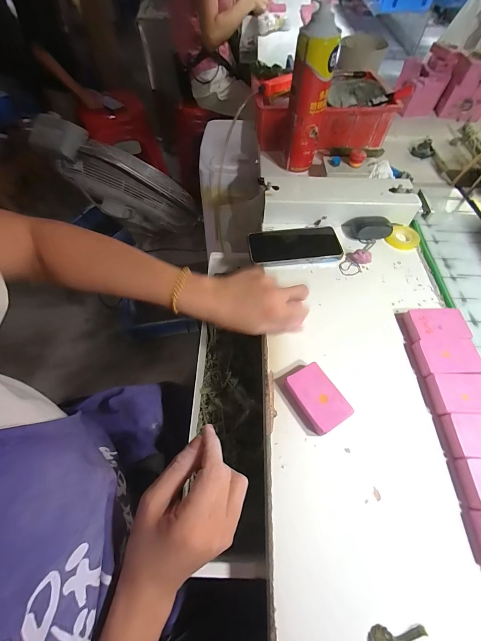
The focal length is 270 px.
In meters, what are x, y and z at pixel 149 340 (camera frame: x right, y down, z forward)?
(-0.397, 0.086, 1.169)

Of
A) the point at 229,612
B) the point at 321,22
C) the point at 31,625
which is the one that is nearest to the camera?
the point at 31,625

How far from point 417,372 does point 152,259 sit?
349 mm

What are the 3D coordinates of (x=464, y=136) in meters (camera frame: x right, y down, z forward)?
(0.498, -0.411, 0.594)

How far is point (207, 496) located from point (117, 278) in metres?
0.237

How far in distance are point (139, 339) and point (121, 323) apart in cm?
10.3

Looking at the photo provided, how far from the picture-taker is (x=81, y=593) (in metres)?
0.193

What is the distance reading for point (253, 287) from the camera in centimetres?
31.7

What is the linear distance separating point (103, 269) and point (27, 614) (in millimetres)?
273

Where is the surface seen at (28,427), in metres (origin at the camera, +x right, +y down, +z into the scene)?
(-0.151, 0.076, 0.190)

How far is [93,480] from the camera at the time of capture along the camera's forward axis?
214 mm

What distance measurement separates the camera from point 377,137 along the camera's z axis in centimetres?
57.2

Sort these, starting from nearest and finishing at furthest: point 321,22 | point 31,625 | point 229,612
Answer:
1. point 31,625
2. point 229,612
3. point 321,22

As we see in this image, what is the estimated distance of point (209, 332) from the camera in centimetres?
45.7

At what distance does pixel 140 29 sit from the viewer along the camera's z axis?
1386 millimetres

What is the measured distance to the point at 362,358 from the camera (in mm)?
345

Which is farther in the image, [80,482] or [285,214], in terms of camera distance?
[285,214]

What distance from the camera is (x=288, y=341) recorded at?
13.78 inches

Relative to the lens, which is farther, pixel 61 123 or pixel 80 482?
pixel 61 123

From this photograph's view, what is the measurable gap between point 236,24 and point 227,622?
5.076 feet

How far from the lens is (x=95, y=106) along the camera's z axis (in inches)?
48.31

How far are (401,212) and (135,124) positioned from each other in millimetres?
1384

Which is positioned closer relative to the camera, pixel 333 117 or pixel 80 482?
pixel 80 482
